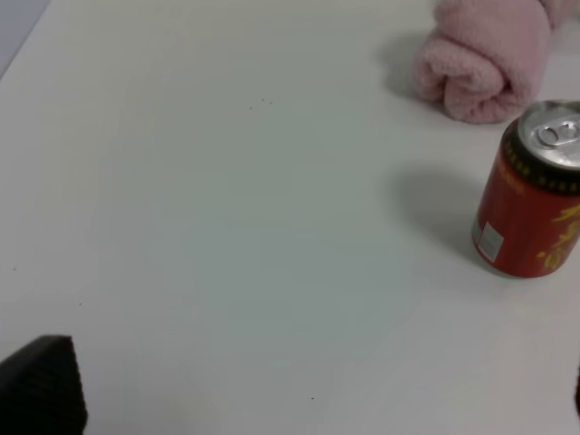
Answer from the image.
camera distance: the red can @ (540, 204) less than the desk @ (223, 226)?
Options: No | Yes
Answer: Yes
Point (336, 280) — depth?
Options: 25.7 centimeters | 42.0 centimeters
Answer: 42.0 centimeters
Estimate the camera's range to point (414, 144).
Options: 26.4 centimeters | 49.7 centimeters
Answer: 49.7 centimeters
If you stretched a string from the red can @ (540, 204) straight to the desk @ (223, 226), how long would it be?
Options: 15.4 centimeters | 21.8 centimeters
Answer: 21.8 centimeters
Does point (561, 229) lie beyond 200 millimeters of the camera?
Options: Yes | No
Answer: Yes
